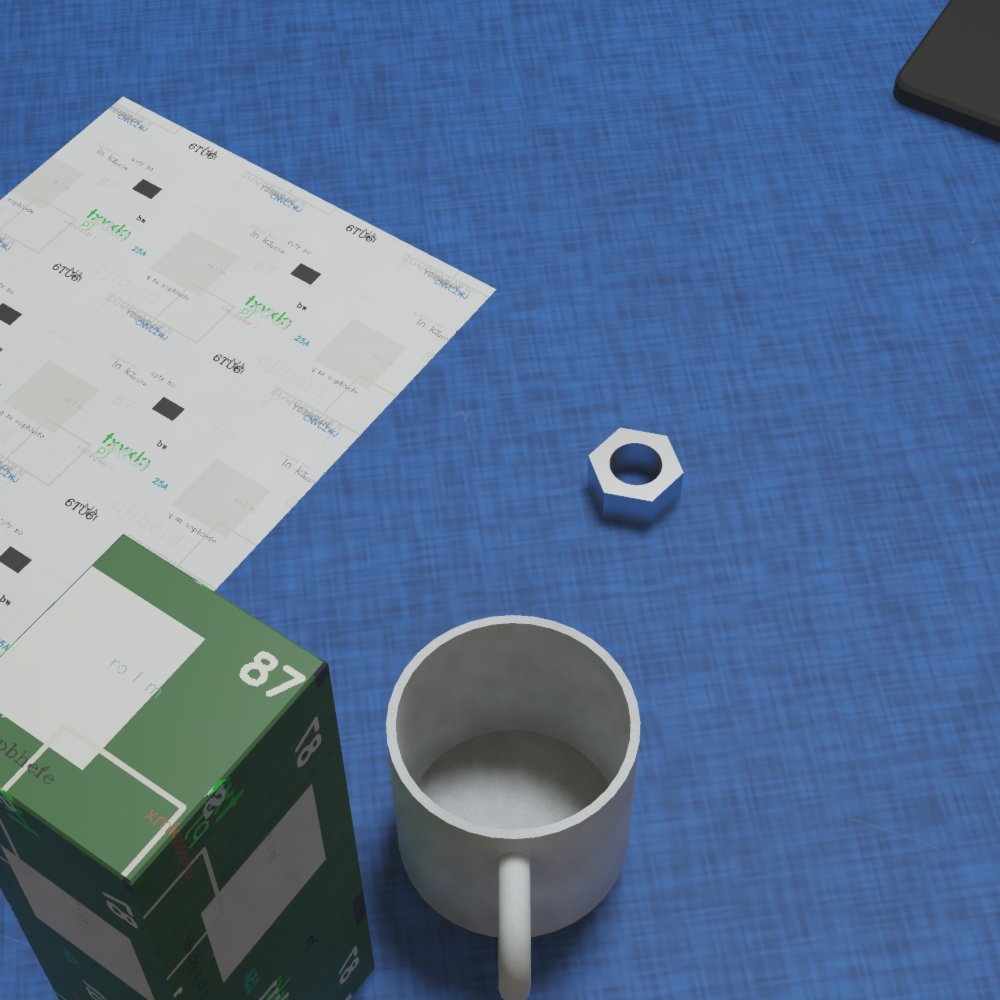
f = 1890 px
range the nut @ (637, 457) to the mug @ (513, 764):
14.1 centimeters
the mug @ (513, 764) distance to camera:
66.4 centimeters
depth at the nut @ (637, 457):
73.8 centimeters
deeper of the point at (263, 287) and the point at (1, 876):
the point at (263, 287)
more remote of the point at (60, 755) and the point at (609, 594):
the point at (609, 594)
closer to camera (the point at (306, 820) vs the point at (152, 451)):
the point at (306, 820)
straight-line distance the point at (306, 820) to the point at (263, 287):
34.8 centimeters
